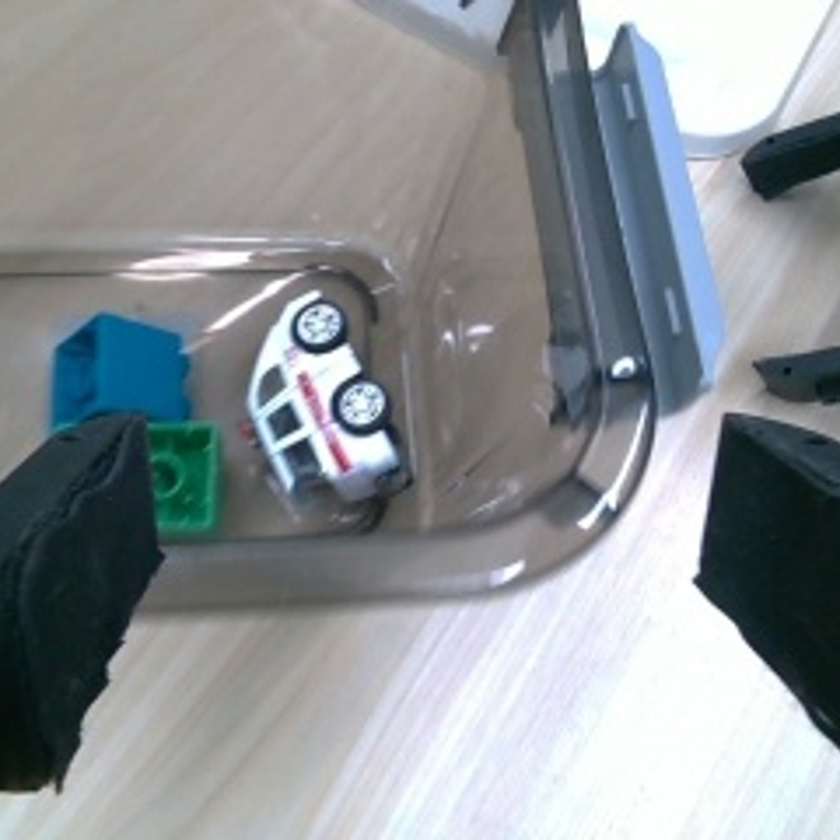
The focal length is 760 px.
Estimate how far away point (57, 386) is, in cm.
24.0
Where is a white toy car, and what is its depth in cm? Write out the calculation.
Position in the image: (320, 407)
Opposite edges: (273, 327), (366, 500)
Span in pixels = sqrt((366 - 273)^2 + (500 - 327)^2) = 196 px
Actual span: about 5.8 cm
Depth = focal length * actual span / span in pixels = 760 * 5.8 / 196 = 22.5 cm
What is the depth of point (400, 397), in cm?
26.5
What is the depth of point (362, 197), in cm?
29.4
